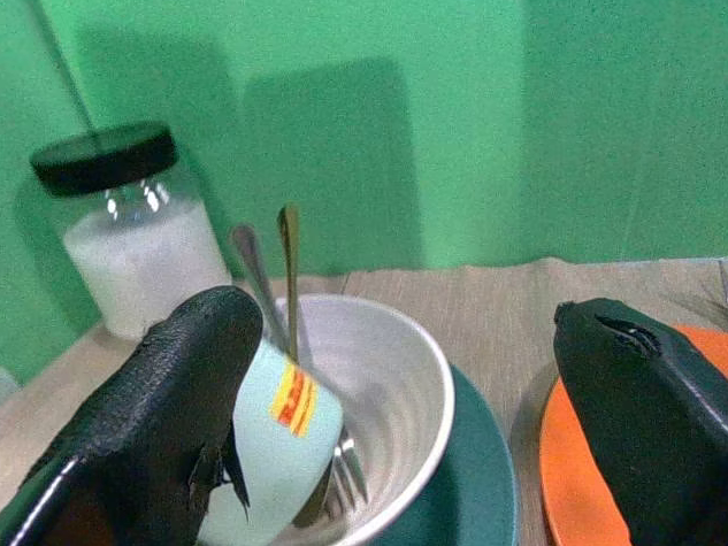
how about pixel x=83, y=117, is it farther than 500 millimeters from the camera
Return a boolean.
false
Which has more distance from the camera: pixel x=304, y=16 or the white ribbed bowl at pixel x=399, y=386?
As for the white ribbed bowl at pixel x=399, y=386 and pixel x=304, y=16, the farther away is pixel x=304, y=16.
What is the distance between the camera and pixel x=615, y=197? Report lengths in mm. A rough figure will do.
Pixel x=615, y=197 appears at a camera distance of 353 millimeters.
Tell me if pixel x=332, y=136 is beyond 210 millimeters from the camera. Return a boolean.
true
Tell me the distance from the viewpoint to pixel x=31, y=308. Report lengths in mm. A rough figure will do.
Seen from the camera, pixel x=31, y=308 lies at a depth of 330 millimeters.
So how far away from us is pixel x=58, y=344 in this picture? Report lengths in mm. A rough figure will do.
Pixel x=58, y=344 is at a depth of 350 millimeters.
